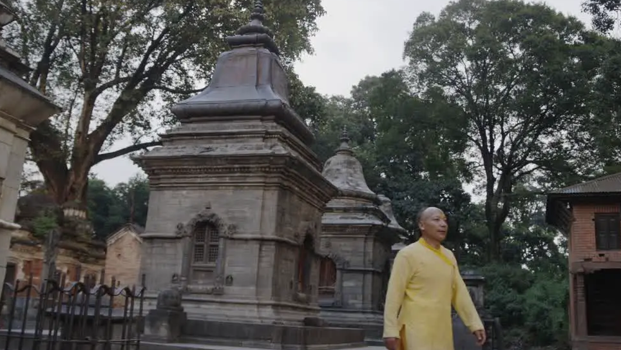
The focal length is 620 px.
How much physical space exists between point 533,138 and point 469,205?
529 cm

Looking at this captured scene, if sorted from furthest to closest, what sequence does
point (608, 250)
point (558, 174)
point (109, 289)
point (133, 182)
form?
point (133, 182), point (558, 174), point (608, 250), point (109, 289)

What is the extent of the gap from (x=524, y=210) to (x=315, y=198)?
91.0 ft

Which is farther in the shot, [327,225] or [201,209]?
[327,225]

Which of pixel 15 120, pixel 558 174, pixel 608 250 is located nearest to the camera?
pixel 15 120

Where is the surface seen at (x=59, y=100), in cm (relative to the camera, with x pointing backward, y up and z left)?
(-2443, 286, 965)

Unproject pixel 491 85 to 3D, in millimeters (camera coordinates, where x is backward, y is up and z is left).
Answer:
(-33585, 4947, -10017)

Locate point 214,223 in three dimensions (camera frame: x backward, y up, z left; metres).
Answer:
(-12.69, -0.99, 1.93)

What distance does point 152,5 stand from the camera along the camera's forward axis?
926 inches

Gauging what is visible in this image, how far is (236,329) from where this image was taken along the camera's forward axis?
11.3m

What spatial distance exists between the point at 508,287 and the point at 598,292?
21.0 feet

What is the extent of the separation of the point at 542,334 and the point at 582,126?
1238 centimetres

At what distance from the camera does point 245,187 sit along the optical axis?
12.6 m

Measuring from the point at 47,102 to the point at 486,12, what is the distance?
31416mm

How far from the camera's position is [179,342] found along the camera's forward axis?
1128 cm

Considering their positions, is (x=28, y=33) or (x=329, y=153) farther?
(x=329, y=153)

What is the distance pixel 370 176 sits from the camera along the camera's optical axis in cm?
3629

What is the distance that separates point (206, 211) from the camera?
41.9 feet

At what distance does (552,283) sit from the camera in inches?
1132

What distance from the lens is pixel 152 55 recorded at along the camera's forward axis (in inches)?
1012

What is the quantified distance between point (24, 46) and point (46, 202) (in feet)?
21.8

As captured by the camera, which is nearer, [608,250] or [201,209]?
[201,209]

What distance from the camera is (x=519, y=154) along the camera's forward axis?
34992mm
